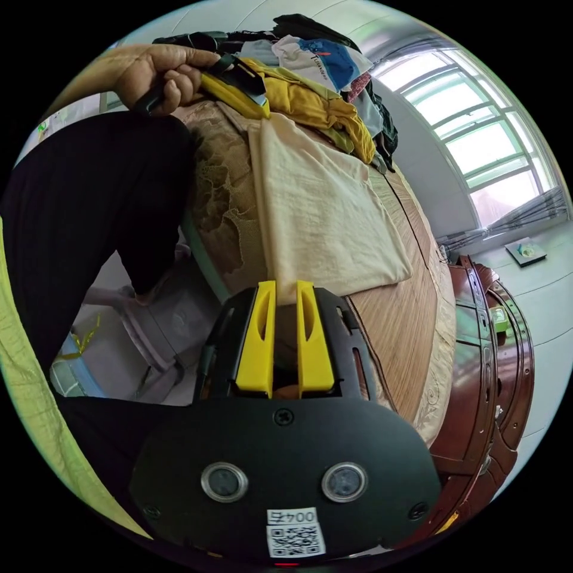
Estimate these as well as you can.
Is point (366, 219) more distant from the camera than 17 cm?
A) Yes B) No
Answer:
A)
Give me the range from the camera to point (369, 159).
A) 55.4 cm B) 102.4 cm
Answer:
A)
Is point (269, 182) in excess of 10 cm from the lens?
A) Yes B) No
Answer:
A)
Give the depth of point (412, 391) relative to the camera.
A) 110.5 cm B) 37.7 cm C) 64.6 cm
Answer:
B)
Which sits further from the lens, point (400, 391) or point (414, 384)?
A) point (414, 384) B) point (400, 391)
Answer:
A)
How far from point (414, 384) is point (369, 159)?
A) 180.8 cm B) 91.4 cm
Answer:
B)
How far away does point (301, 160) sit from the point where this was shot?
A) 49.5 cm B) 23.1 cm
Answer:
B)
